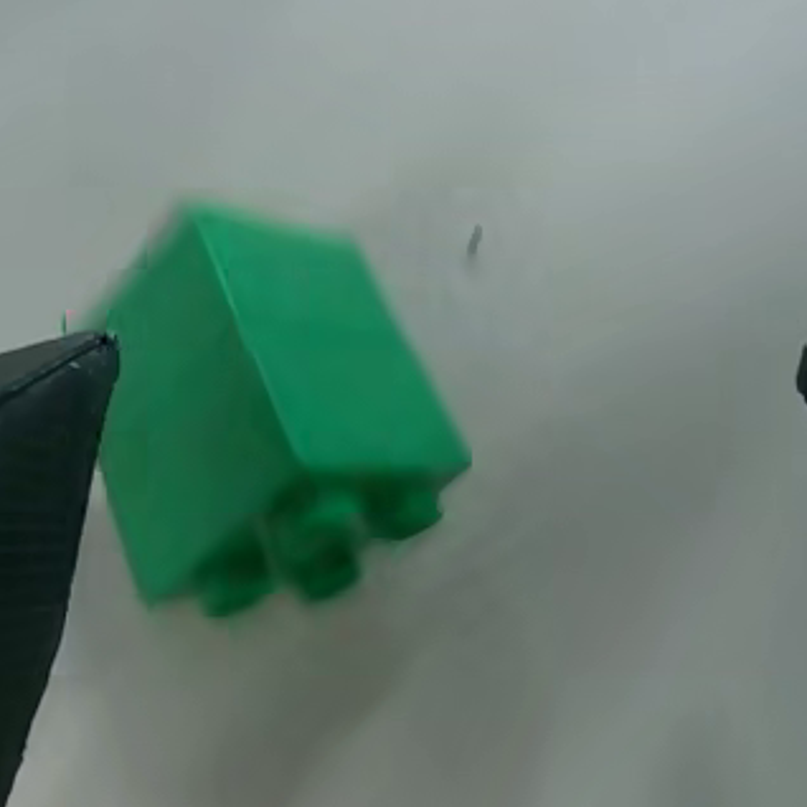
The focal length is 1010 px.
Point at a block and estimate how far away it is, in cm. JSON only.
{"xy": [280, 412], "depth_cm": 12.2}
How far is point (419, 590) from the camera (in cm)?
13.4
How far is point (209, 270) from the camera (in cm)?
13.5
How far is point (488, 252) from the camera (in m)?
0.161
